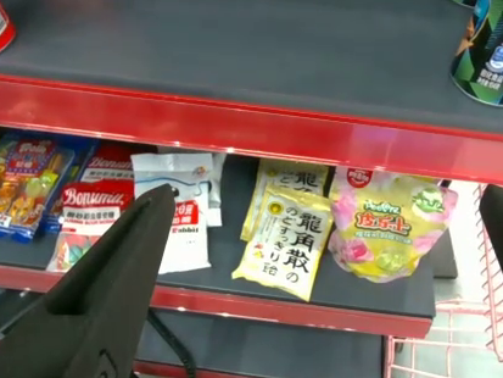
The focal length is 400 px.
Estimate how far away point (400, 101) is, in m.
0.299
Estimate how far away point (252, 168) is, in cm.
78.1
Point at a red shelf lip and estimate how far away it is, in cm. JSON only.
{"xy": [272, 116], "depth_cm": 29.8}
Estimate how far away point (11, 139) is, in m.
0.767
